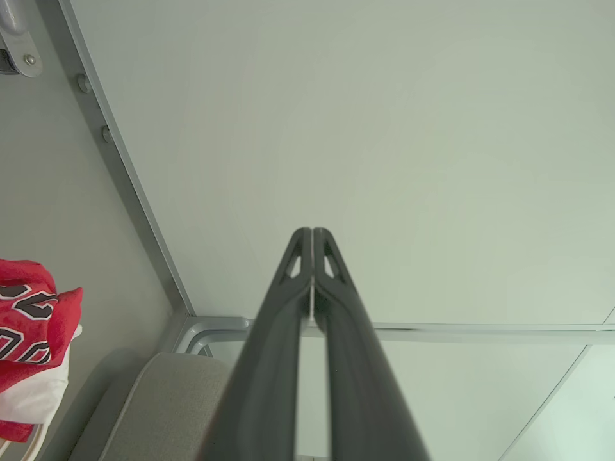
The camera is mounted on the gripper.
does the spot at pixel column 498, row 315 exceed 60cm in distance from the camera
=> yes
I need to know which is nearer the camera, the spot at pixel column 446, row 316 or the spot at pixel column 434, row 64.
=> the spot at pixel column 434, row 64
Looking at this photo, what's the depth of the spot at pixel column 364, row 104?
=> 53.2cm
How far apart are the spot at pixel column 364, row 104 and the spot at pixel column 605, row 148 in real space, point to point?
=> 42.9cm
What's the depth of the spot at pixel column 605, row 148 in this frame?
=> 52.3cm
